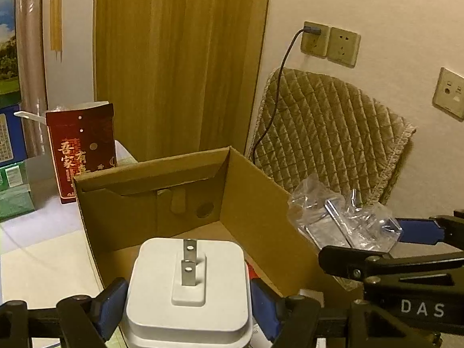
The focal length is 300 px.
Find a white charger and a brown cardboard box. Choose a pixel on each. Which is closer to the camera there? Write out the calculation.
White charger: pixel (187, 309), depth ≈ 12.0 cm
Brown cardboard box: pixel (214, 195), depth ≈ 42.2 cm
Depths: 12.0 < 42.2
Closer to the camera: white charger
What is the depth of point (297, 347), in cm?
6.8
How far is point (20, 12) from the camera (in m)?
0.920
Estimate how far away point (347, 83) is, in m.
0.570
